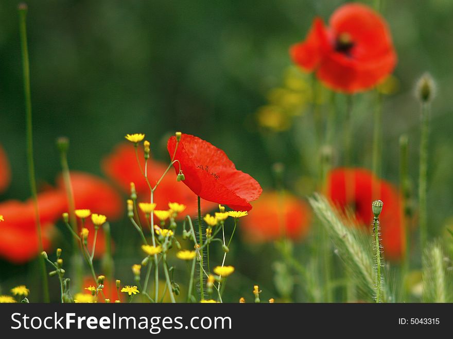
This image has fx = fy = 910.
farther item, the poppy seed pod at (425, 88) vs the green flower stem at (29, 142): The poppy seed pod.
relative depth the spot at pixel (341, 193) wrt the red poppy petal at (212, 173): 0.33 m.
range to the spot at pixel (83, 190): 0.79 m.
spatial distance the poppy seed pod at (425, 88) to the red poppy petal at (212, 173): 0.22 m.
